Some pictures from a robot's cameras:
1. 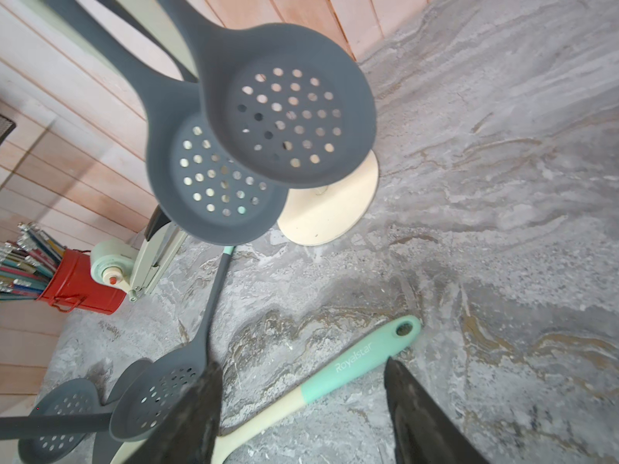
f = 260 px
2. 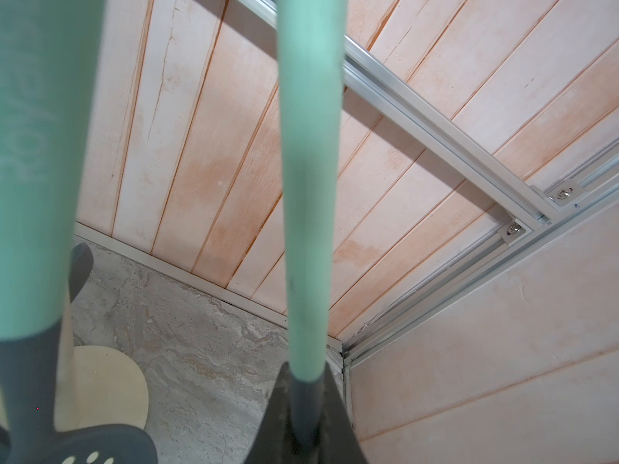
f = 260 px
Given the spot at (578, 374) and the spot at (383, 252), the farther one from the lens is the spot at (383, 252).
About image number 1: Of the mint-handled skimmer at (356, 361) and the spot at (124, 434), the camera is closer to the mint-handled skimmer at (356, 361).
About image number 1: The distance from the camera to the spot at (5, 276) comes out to 39.8 cm.
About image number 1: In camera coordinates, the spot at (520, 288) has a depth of 17.4 cm.
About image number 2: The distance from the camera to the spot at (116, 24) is 26.6 cm.
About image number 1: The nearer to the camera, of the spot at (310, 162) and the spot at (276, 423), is the spot at (310, 162).
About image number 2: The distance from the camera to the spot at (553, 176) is 30.1 cm.
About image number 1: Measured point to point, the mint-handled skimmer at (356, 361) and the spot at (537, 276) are 13.4 cm apart.
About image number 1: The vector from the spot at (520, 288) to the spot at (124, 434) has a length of 36.4 cm.
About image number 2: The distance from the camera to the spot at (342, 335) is 53.0 cm.
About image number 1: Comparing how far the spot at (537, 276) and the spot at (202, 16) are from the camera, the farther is the spot at (537, 276).
